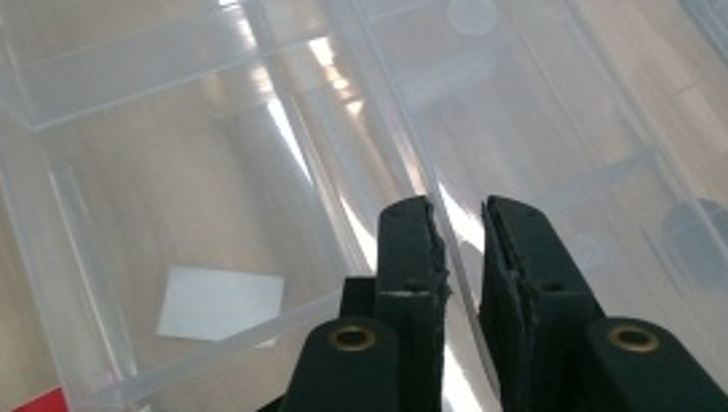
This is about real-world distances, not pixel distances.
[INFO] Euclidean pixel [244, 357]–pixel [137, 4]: 0.191 m.
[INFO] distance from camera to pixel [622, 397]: 0.058 m.
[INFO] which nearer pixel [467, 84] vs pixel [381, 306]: Pixel [381, 306].
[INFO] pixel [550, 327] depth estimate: 0.073 m.
